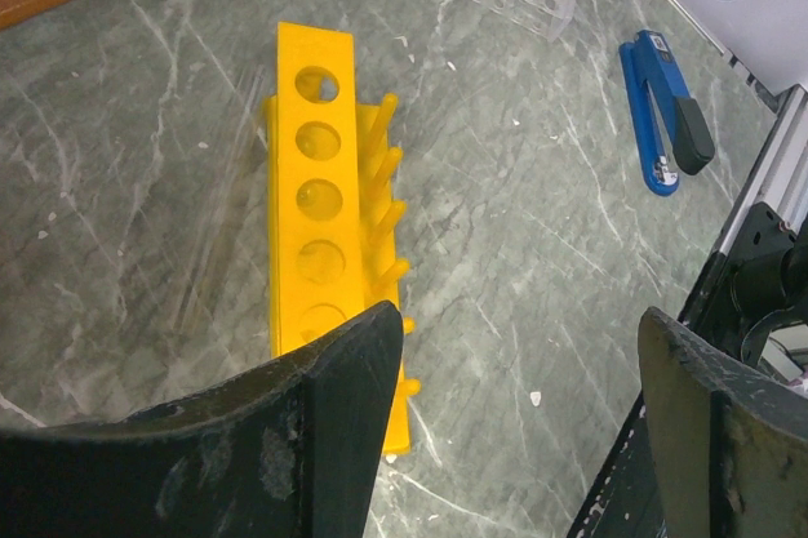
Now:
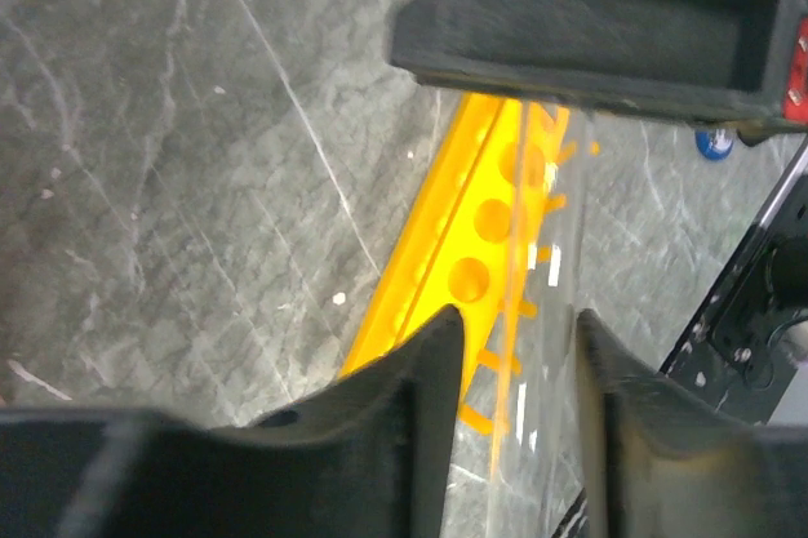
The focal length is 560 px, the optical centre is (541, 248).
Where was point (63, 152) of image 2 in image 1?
[61, 199]
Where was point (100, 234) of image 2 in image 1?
[87, 269]
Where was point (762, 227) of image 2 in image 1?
[722, 254]
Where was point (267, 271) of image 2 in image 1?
[243, 301]
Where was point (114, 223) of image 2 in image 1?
[101, 259]
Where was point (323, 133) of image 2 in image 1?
hidden
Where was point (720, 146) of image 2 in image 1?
[668, 182]
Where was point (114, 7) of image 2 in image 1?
[115, 82]
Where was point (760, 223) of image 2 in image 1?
[720, 251]
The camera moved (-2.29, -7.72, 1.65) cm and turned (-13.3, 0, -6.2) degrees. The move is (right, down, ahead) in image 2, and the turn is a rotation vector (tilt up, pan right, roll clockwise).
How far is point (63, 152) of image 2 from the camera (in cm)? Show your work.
Same point in image 1: (61, 199)
Lens distortion: too large to triangulate
Depth by eye ≈ 26.8 cm
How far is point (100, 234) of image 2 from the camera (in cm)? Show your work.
Same point in image 1: (87, 269)
Lens distortion: small
Without the rotation = (87, 269) rotated by (13.3, 0, 6.2) degrees = (81, 87)
Shift in y = 87 - 234 = -147 px
Pixels from centre = 87 - 248 = -161 px
Depth = (focal length * move down - pixels from centre * move ahead) / shift = (560 * (-7.72) - (-161) * 1.65) / (-147) = (-4323.2 - (-265.65)) / (-147) = -4057.55 / (-147) = 27.6 cm
